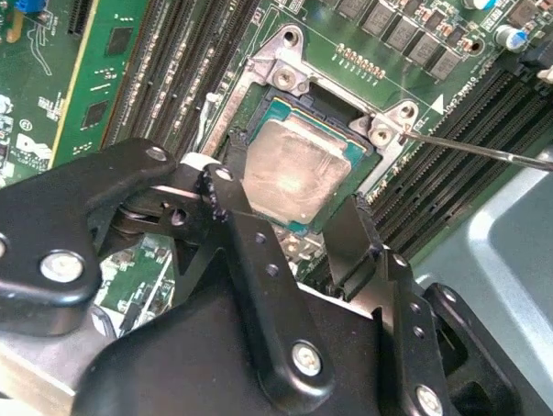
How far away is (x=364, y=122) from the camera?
0.150 meters

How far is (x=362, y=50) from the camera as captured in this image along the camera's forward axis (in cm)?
13.6

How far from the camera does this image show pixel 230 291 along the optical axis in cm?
7.5

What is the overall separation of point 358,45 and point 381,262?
0.263ft

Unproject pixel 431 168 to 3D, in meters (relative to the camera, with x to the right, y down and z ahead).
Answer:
(0.069, -0.018, 0.164)

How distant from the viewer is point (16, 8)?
119 mm

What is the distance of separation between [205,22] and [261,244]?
9.1cm

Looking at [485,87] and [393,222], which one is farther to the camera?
[393,222]

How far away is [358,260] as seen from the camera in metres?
0.123

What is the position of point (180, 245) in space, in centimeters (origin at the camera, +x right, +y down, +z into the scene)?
(-2.8, 1.1, 10.6)

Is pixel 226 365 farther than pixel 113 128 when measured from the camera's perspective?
No

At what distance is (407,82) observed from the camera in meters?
0.142

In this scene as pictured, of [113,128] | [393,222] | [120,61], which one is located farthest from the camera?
[393,222]

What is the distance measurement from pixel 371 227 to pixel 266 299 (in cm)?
7.4

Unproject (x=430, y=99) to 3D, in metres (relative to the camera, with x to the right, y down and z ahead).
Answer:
(0.062, -0.044, 0.146)

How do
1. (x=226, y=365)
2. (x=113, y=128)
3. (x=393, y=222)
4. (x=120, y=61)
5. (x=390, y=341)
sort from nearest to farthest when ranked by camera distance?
(x=226, y=365) → (x=390, y=341) → (x=120, y=61) → (x=113, y=128) → (x=393, y=222)

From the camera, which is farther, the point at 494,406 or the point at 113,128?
the point at 113,128

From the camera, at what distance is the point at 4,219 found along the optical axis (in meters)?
0.059

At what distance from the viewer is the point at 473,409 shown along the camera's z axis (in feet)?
0.292

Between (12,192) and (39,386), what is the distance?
0.034 metres

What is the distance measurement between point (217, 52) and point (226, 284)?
9.5 cm

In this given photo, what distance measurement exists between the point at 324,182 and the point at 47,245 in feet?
0.385

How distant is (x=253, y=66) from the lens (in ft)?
0.452
